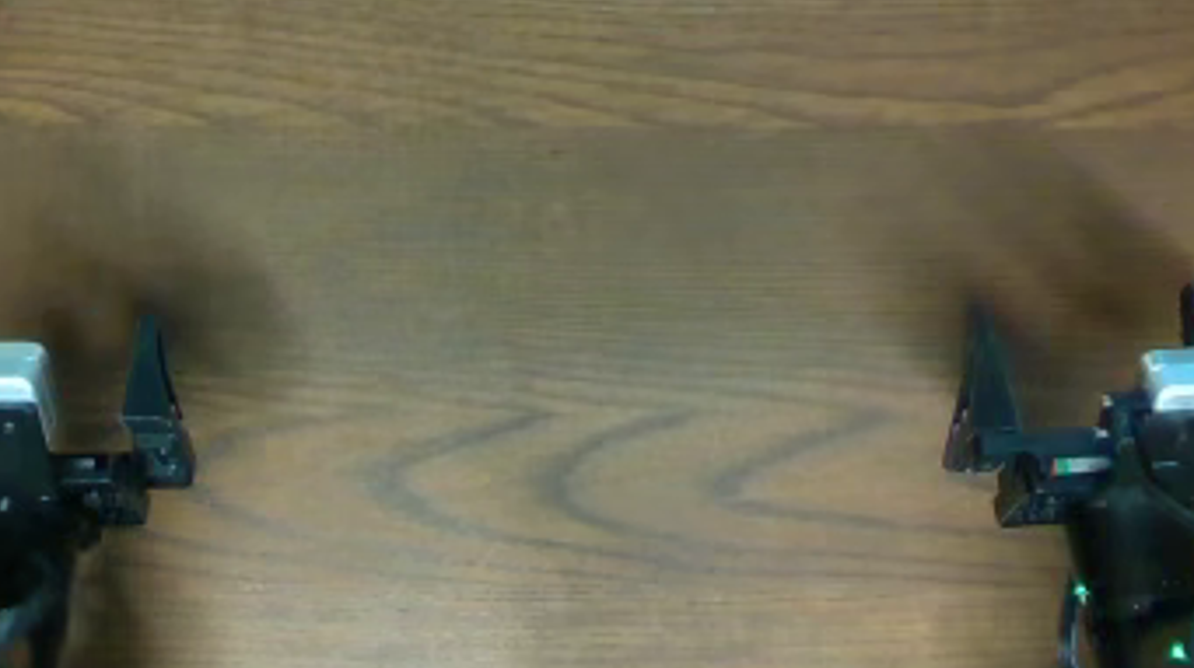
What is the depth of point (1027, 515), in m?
0.73
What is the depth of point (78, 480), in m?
0.68
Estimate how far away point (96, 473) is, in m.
0.69
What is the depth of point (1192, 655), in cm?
59.7
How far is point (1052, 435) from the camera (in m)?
0.70
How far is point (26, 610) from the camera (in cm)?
66.8
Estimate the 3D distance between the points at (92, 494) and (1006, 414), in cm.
40.3
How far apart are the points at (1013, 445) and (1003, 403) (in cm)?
2.0
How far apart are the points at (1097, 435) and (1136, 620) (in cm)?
7.9
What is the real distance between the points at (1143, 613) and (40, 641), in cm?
46.7
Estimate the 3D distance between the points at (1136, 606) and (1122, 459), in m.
0.06
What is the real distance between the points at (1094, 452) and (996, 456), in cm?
4.2
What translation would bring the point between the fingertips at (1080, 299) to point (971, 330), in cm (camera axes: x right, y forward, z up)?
-5.2, -0.1, -1.5
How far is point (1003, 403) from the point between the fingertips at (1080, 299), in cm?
8.6
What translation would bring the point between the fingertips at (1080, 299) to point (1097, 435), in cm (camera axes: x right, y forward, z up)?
-1.6, -6.3, -5.6
